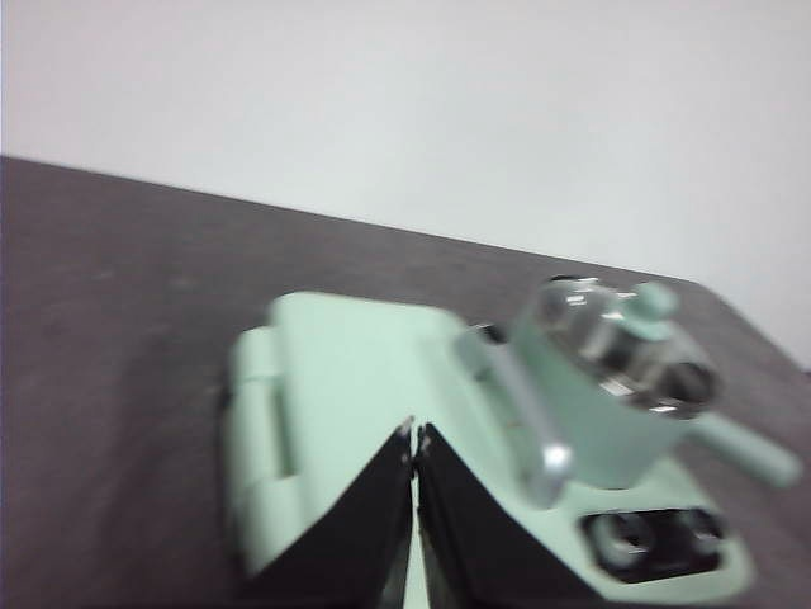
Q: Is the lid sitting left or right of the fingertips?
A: Right
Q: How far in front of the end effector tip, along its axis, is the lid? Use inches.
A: 11.6 inches
